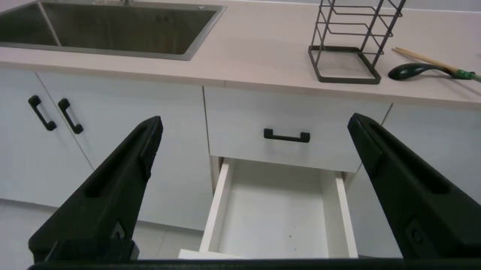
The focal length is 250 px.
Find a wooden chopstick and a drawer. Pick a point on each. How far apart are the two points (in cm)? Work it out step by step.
Wooden chopstick: at (401, 51), depth ≈ 58.9 cm
Drawer: at (279, 217), depth ≈ 71.6 cm
Difference in the image plane ≈ 52.0 cm
Depth difference = 71.6 − 58.9 = 12.7 cm
Distance = √(difference in the image plane² + depth difference²) = √(52.0² + 12.7²) = 53.5 cm
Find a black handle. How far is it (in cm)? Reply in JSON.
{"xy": [64, 104], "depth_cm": 59.2}
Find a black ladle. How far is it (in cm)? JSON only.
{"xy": [408, 70], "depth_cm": 48.2}
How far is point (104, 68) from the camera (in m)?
0.51
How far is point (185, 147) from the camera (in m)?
0.64
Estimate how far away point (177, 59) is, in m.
0.54
